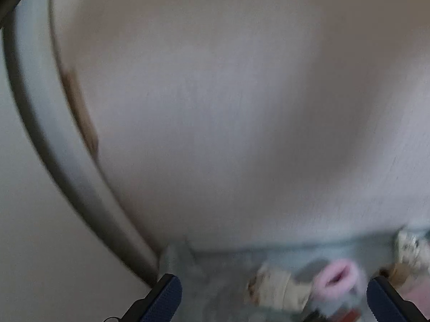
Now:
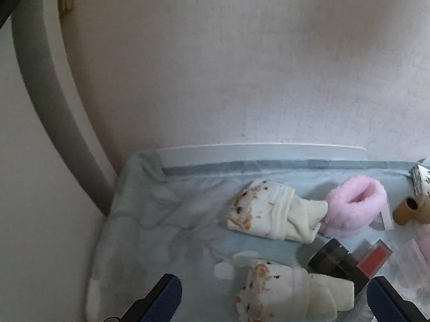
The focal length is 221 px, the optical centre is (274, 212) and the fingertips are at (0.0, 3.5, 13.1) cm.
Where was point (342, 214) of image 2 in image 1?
[322, 292]
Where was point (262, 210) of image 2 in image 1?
[267, 290]
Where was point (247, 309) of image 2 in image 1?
out of view
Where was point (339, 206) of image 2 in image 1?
[319, 287]
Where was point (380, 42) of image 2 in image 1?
[354, 161]
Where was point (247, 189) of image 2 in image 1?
[257, 273]
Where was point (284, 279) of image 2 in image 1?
out of view
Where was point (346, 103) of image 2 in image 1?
[329, 205]
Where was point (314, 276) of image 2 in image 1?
out of view
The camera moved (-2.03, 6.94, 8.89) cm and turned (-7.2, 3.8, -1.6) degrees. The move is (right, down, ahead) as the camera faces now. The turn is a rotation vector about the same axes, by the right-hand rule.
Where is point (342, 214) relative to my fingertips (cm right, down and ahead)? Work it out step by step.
In image 1: (322, 292)
Lens distortion: too large to triangulate
Estimated depth ~ 18.9 cm
Right of the camera ~ 6.0 cm
Down from the camera ~ 0.1 cm
Offset = (right, down, depth) - fingertips = (6.0, 0.1, 18.9) - (0.0, 3.5, 13.1) = (6.0, -3.4, 5.8) cm
Between the fingers? no
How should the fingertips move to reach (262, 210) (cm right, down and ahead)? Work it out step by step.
In image 1: (267, 290)
Lens distortion: too large to triangulate
Estimated depth ~ 19.3 cm
Right of the camera = (x - centre x) * depth / focal length = (262 - 274) * 19.3 / 221 = -1.0 cm
Down from the camera = (y - centre y) * depth / focal length = (210 - 212) * 19.3 / 221 = -0.2 cm
Offset = (right, down, depth) - fingertips = (-1.0, -0.2, 19.3) - (0.0, 3.5, 13.1) = (-1.0, -3.7, 6.2) cm
Between the fingers? no
